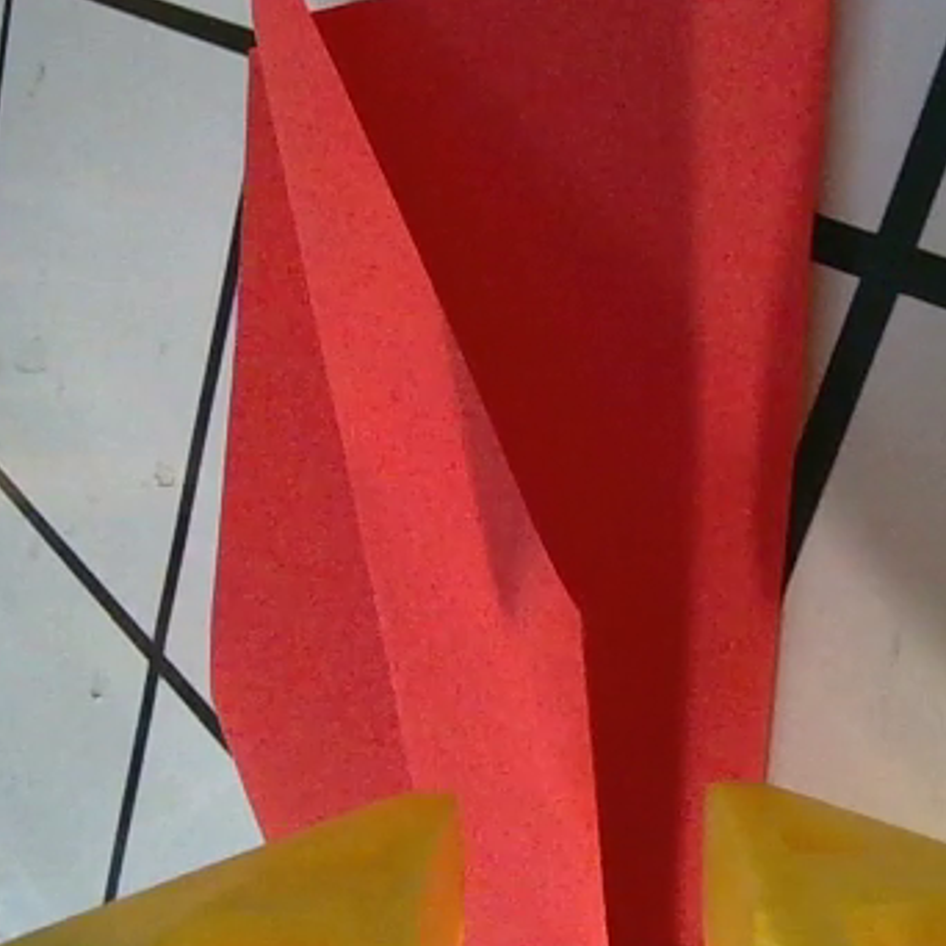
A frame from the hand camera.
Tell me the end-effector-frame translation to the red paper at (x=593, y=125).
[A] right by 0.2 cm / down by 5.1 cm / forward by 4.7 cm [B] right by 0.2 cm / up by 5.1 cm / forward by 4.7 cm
B

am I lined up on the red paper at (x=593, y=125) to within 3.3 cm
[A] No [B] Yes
A

